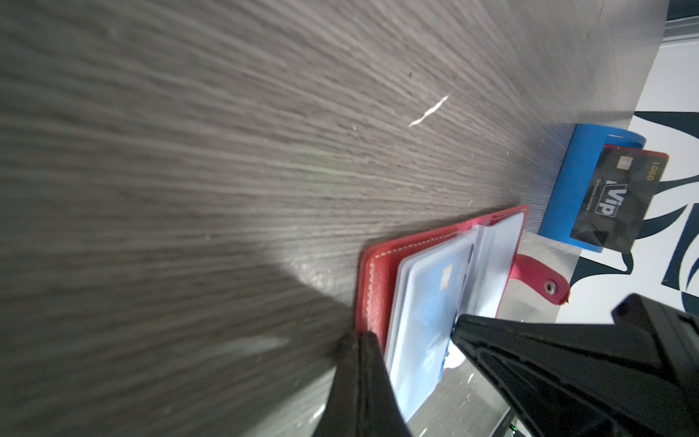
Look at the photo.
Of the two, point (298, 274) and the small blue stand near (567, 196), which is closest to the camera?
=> point (298, 274)
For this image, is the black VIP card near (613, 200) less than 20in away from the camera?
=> yes
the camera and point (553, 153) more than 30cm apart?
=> no
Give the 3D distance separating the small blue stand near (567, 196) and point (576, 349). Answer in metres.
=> 0.175
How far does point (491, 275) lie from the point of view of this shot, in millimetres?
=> 148
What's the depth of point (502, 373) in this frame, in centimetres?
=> 12.0
